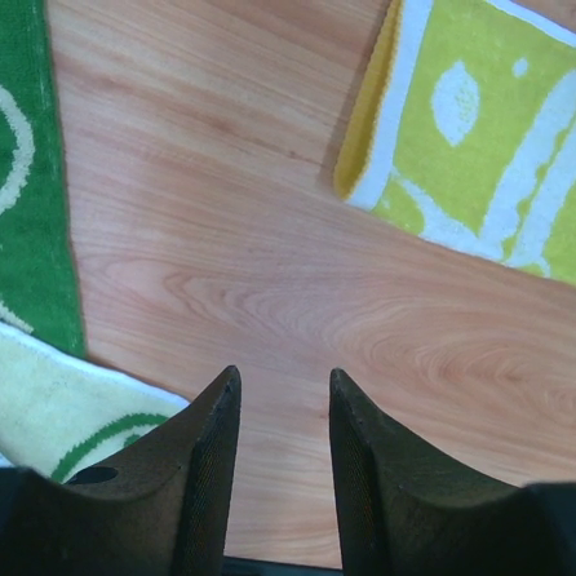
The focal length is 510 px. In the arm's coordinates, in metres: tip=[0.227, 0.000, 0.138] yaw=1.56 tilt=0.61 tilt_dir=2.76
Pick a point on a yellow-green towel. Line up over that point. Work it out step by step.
Yellow-green towel: pixel (504, 141)
Where the gripper would land: (226, 282)
Offset right in the picture ≈ 0.154 m
Offset up in the picture ≈ 0.075 m
Picture right, in the arm's axes = (cos(yaw), sin(yaw)) = (cos(1.56), sin(1.56)) = (0.011, 1.000)
Picture up, in the arm's axes = (-sin(yaw), cos(yaw)) = (-1.000, 0.011)
Move = offset right × picture right + offset up × picture up = 0.154 × (0.011, 1.000) + 0.075 × (-1.000, 0.011) = (-0.073, 0.155) m
Goal = tip + move = (0.227, 0.000) + (-0.073, 0.155) = (0.154, 0.155) m
Distance to move = √((-0.073)² + 0.155²) = 0.171 m
Lined up to begin with (within 0.02 m)? 0.171 ≥ 0.02, so no
